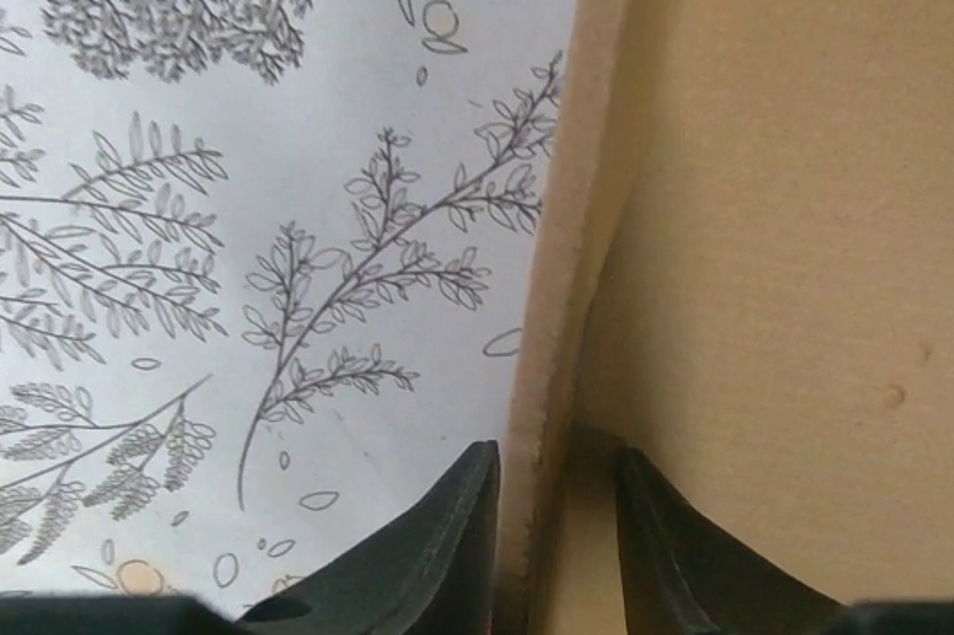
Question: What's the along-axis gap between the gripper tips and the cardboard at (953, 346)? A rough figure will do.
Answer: 1 cm.

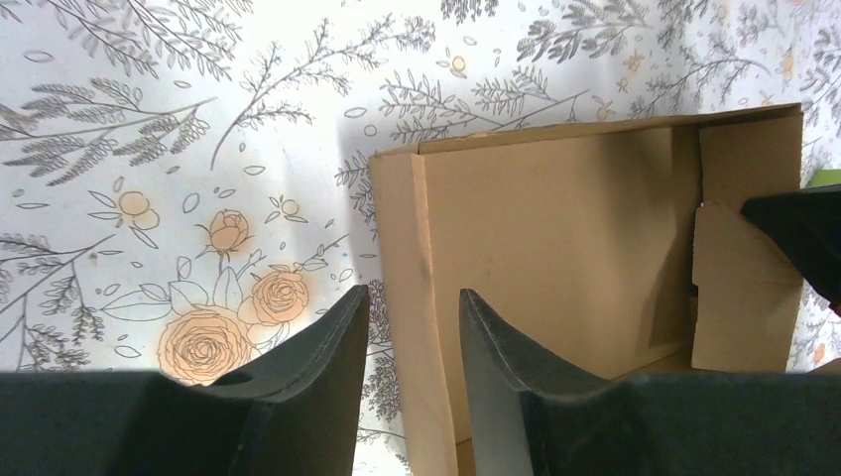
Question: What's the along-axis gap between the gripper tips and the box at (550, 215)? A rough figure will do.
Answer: 10 cm.

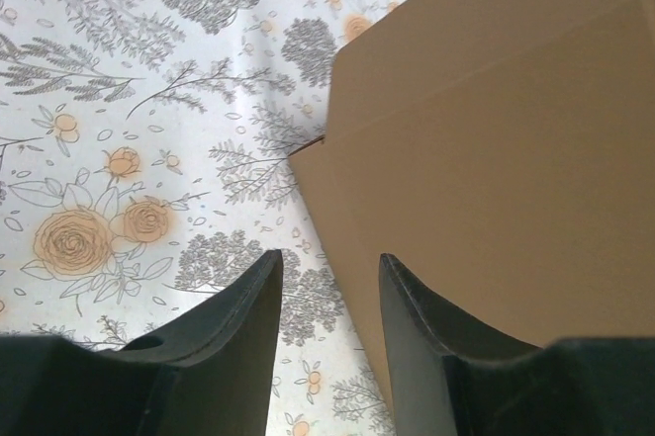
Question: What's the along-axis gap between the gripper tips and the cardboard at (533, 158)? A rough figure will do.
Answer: 5 cm.

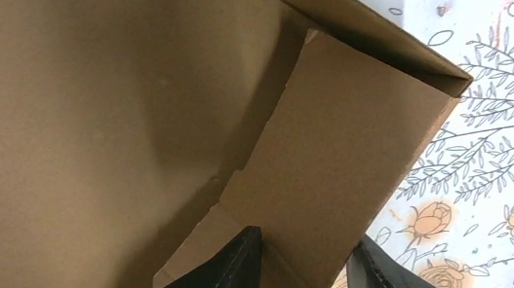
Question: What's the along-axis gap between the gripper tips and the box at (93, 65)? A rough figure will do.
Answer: 5 cm.

